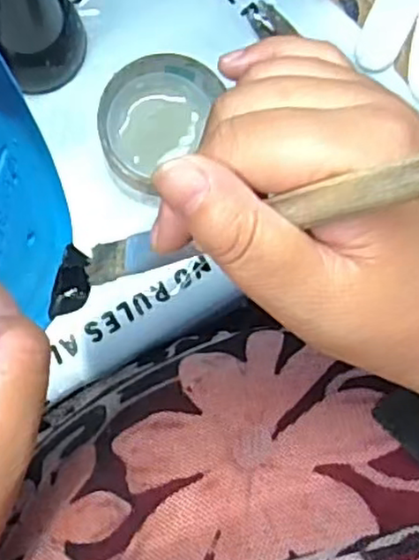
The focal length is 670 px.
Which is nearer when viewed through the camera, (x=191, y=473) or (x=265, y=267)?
(x=265, y=267)

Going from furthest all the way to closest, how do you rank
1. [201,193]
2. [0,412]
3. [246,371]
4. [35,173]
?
[246,371], [35,173], [0,412], [201,193]

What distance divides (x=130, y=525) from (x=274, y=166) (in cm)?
15.2

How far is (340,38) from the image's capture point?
0.473m

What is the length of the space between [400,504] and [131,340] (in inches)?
8.94

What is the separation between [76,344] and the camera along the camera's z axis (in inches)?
17.00

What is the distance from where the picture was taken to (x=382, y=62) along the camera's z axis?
471 millimetres

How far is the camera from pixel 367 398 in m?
0.281

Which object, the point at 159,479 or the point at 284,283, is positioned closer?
the point at 284,283

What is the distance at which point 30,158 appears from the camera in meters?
0.243

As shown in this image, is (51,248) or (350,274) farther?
(51,248)

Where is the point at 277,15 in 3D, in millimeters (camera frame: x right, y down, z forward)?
(47, -184, 466)

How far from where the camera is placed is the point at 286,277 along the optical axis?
18.2 centimetres

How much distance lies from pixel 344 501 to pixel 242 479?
0.125ft

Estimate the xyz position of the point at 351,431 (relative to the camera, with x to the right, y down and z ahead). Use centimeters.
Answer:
(5.5, 5.9, 26.7)

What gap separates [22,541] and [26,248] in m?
0.126

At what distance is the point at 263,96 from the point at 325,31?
0.307 meters

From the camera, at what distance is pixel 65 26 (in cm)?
42.0

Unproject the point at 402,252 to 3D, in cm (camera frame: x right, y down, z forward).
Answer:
(5.2, -0.8, 18.6)

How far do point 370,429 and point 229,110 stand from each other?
5.49 inches

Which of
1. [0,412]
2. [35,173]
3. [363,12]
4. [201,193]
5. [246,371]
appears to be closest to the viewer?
[201,193]

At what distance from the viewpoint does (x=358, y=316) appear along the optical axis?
7.49 inches

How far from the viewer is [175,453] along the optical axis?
0.275m
